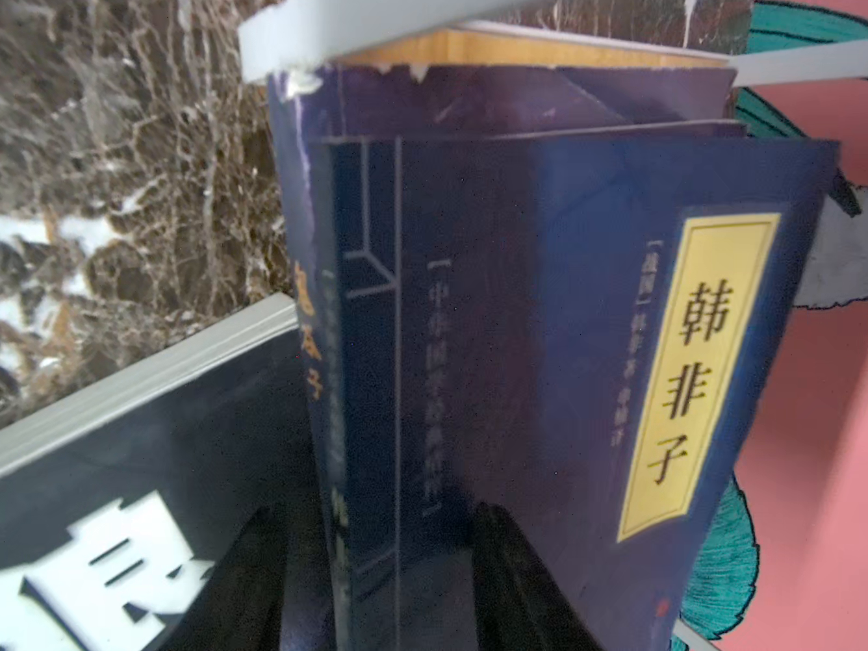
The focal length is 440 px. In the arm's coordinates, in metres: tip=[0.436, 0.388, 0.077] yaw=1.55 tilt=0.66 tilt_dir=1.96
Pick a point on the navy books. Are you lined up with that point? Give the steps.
Navy books: at (534, 318)
Where the gripper would land if it went straight down: (368, 533)
Offset right in the picture: about 0.027 m
Offset up in the picture: about 0.045 m
Picture right, in the arm's axes = (cos(yaw), sin(yaw)) = (cos(1.55), sin(1.55)) = (0.021, 1.000)
Picture up, in the arm's axes = (-sin(yaw), cos(yaw)) = (-1.000, 0.021)
Move = offset right * picture right + offset up * picture up = 0.027 * (0.021, 1.000) + 0.045 * (-1.000, 0.021) = (-0.044, 0.028) m
Goal = tip + move = (0.436, 0.388) + (-0.044, 0.028) = (0.392, 0.416) m
Distance to move = sqrt((-0.044)^2 + 0.028^2) = 0.052 m
Lined up (within 0.02 m)? 0.052 >= 0.02, so no
